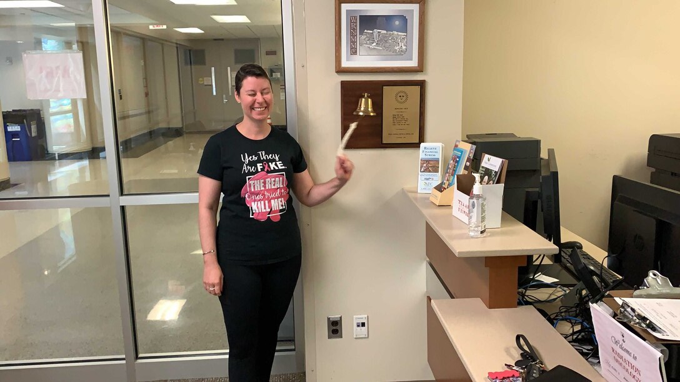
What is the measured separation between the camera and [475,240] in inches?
60.4

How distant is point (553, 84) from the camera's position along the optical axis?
3.07m

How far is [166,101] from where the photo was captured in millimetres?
2346

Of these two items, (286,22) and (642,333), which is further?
(286,22)

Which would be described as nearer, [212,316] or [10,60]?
[10,60]

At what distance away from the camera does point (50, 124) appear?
2.36m

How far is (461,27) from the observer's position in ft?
7.06

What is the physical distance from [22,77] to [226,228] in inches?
50.6

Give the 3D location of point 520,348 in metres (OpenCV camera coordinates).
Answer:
(0.50, 0.44, 1.35)

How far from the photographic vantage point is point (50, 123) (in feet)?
7.73

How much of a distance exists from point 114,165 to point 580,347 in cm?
210

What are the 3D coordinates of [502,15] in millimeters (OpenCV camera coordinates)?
(1009, -1087, 2996)

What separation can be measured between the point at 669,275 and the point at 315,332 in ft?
4.98

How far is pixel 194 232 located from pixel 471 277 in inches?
61.6

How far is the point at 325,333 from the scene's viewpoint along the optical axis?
2.39 metres

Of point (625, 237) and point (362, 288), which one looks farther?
point (362, 288)

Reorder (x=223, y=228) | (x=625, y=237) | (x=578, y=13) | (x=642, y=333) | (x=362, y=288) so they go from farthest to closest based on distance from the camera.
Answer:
(x=578, y=13)
(x=362, y=288)
(x=223, y=228)
(x=625, y=237)
(x=642, y=333)

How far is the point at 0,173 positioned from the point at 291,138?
59.2 inches

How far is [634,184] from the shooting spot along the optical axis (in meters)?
1.66

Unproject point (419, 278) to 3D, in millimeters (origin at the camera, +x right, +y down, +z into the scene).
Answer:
(390, 430, 2367)

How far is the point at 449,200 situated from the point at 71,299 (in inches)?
85.1

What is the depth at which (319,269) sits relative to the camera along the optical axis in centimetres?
234

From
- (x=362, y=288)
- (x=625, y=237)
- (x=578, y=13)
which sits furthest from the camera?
(x=578, y=13)
